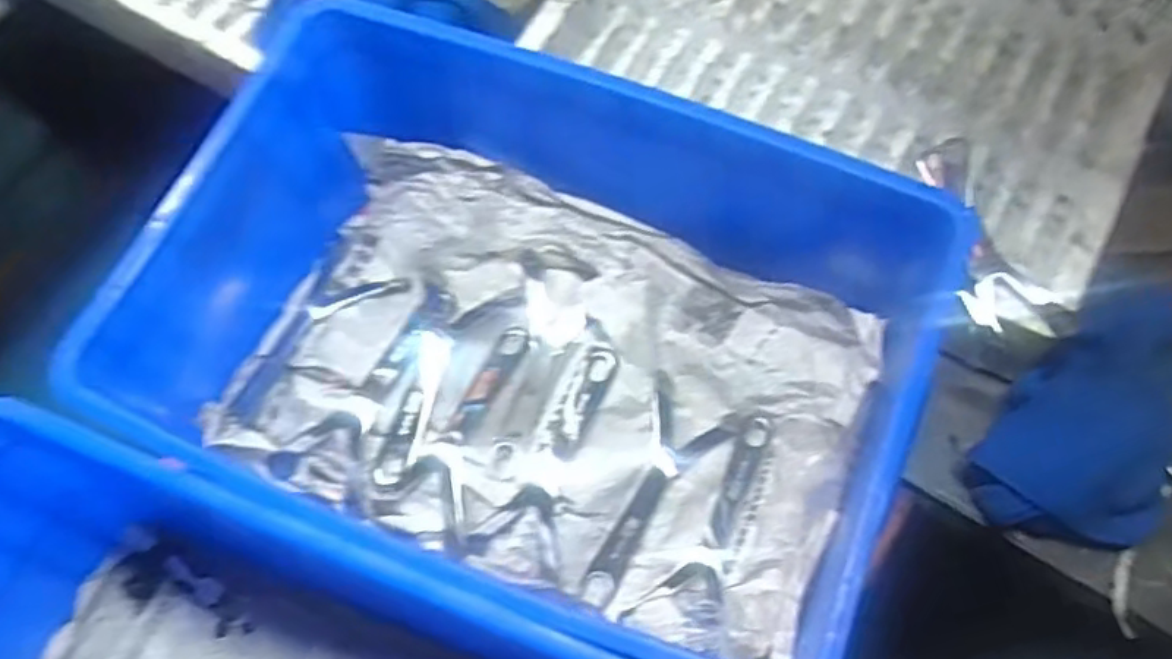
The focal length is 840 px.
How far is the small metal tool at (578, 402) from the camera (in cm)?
68.1
